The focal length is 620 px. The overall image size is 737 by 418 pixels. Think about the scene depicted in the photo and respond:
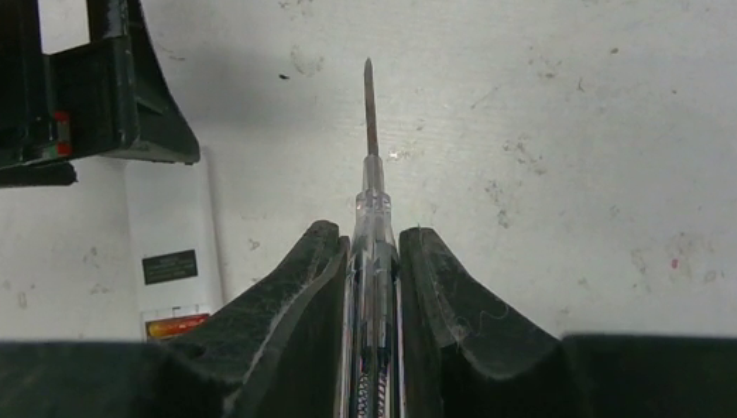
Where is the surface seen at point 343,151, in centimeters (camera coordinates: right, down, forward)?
(-1.6, -3.7, 39.4)

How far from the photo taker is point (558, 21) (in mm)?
370

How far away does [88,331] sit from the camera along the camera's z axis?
16.73 inches

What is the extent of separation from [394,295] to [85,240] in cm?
36.5

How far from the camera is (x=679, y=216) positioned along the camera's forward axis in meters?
0.354

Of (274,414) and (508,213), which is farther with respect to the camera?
(508,213)

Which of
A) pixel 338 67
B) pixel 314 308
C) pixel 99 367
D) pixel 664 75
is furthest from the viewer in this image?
pixel 338 67

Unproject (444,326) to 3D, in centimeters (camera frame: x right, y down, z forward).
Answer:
(1.0, 1.5, 8.2)

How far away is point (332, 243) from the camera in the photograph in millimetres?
122

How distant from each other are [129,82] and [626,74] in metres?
0.279

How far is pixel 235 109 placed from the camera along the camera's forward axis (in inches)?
16.12

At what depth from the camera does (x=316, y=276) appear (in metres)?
0.103

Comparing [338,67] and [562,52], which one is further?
[338,67]

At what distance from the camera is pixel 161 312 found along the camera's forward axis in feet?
1.300

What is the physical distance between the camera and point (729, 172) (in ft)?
1.145

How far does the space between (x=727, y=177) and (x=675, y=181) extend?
0.029 meters

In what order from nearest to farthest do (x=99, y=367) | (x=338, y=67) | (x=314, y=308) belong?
(x=99, y=367)
(x=314, y=308)
(x=338, y=67)

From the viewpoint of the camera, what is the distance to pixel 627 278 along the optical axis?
359 mm

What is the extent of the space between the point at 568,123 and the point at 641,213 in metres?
0.068

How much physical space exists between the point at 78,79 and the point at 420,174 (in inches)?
7.88

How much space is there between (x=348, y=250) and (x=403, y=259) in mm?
12

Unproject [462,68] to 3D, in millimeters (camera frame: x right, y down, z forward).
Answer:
(60, -89, 381)

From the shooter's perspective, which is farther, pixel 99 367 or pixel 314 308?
pixel 314 308
